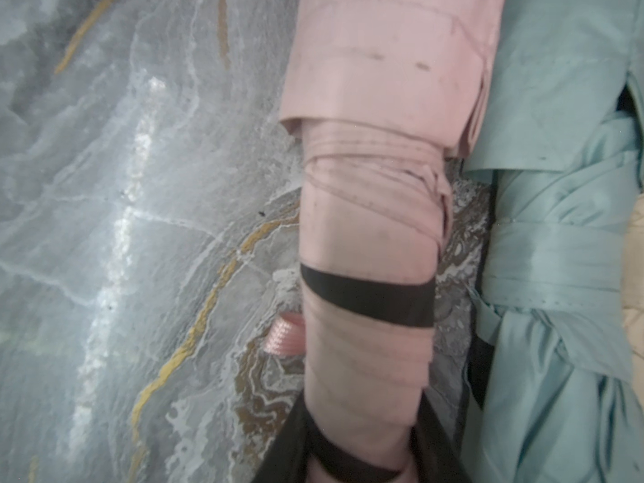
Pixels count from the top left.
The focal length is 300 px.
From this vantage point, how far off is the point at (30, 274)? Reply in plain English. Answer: Somewhere near 9.8 centimetres.
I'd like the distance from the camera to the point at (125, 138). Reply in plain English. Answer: Looks like 10.1 centimetres.
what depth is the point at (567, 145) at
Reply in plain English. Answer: Roughly 9.0 centimetres from the viewpoint.
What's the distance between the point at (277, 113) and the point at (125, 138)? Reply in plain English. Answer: 4.8 centimetres or so.
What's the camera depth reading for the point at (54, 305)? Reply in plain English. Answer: Depth: 9.9 centimetres.
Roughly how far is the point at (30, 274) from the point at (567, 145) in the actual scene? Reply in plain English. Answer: About 16.7 centimetres.
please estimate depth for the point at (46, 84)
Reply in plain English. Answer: Depth: 9.7 centimetres.
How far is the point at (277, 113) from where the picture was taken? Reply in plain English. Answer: The depth is 11.0 centimetres.
